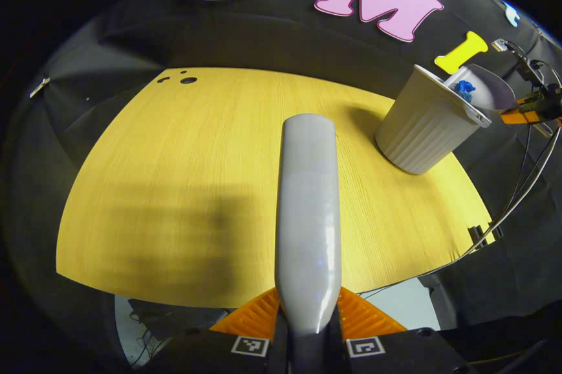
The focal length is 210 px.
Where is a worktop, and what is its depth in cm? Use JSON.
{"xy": [188, 184], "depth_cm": 28.4}
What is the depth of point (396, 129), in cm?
39.7
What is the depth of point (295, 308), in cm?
9.3
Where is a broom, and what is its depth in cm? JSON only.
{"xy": [308, 215], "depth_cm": 11.2}
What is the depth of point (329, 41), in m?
0.455
